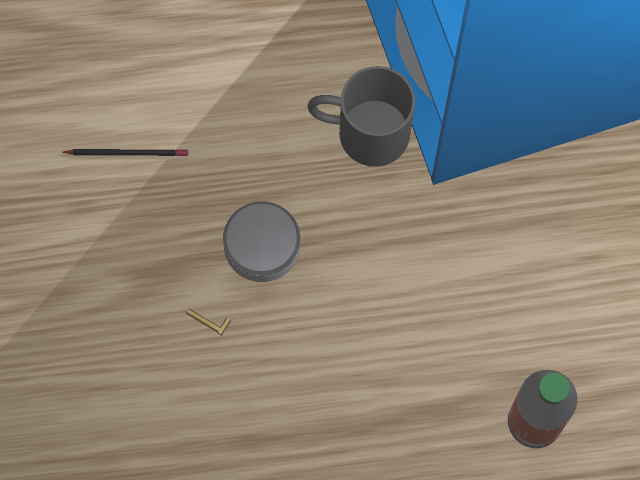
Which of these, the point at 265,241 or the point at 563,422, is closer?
the point at 563,422

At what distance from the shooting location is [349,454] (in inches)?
84.76

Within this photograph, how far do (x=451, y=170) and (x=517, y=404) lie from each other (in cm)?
29.2

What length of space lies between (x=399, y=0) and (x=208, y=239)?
1.139ft

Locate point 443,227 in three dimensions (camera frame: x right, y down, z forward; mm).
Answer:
(138, -14, 2226)

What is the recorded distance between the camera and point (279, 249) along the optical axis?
218.1 cm

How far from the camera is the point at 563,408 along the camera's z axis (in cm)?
202.4

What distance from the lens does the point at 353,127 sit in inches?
84.61

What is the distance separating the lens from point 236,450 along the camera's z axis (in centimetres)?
215.3

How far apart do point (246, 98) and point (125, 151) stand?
5.93 inches

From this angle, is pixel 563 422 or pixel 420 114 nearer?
pixel 563 422

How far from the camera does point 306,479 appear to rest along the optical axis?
84.45 inches

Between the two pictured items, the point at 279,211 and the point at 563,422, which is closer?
the point at 563,422

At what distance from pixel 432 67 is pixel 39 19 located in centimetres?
49.4

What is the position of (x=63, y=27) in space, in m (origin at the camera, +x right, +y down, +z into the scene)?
(-0.294, -0.244, 2.290)

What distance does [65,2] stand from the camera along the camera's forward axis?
2298 mm

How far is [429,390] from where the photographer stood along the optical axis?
2.173 metres
